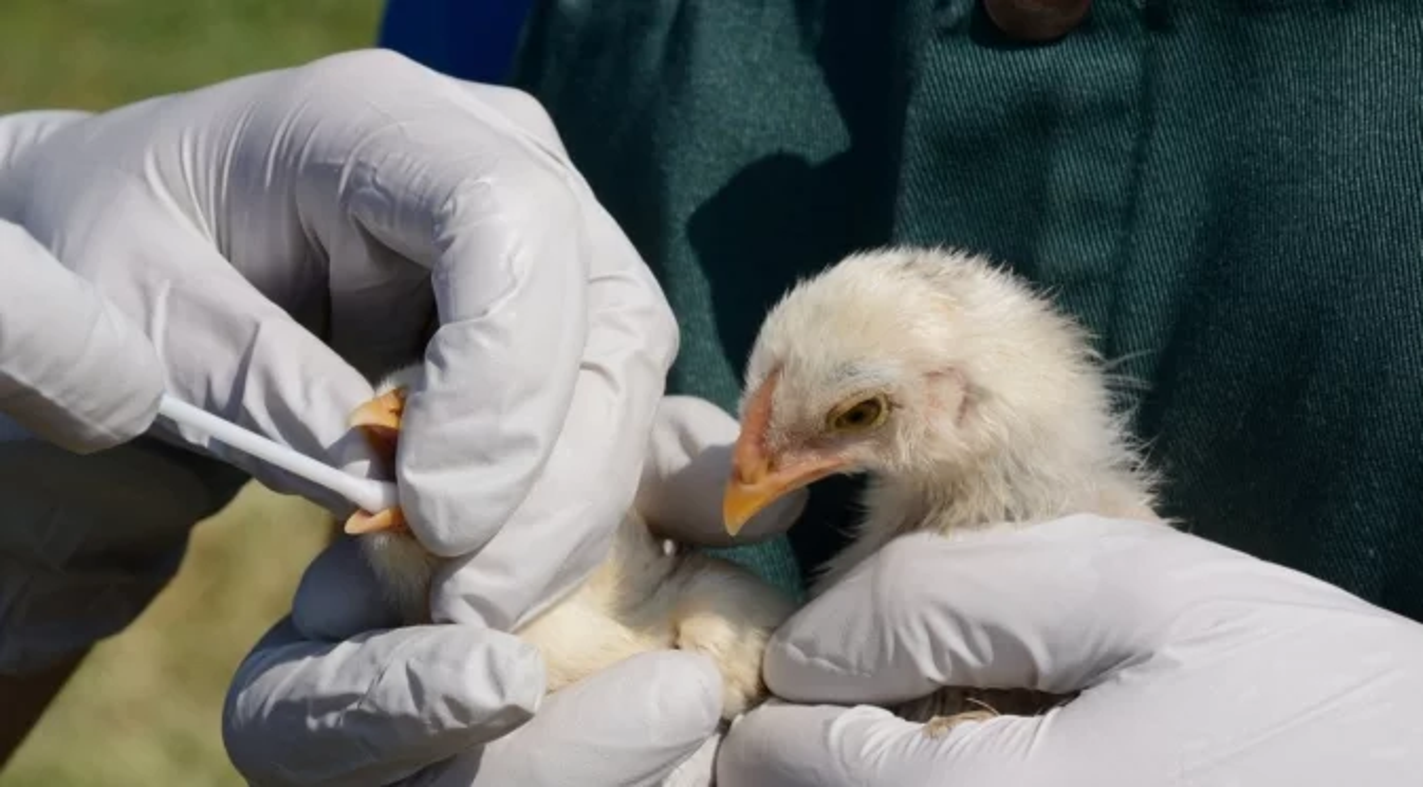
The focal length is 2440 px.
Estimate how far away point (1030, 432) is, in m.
0.344
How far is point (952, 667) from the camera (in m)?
0.328
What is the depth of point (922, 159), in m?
0.353
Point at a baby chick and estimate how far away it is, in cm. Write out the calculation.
Location: (931, 417)
Edges: (762, 333), (1159, 519)
Span in pixels = sqrt((1159 - 762)**2 + (519 - 333)**2) = 438 px
True span ~ 6.2 cm
Distance from the camera = focal length * true span / span in pixels = 2440 * 6.2 / 438 = 34.5 cm
